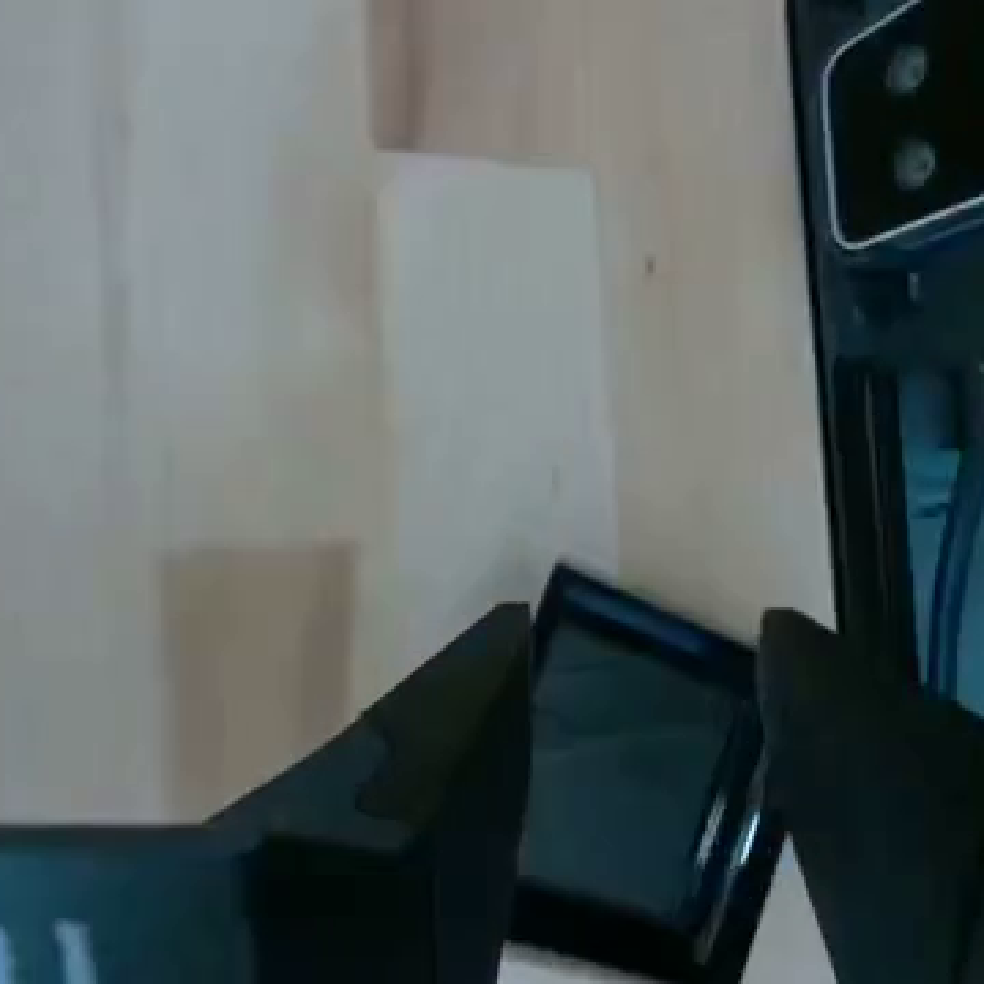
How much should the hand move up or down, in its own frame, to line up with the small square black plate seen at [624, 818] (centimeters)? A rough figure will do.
Down by 6 cm.
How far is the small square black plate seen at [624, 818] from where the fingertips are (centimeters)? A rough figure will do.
Approx. 7 cm.
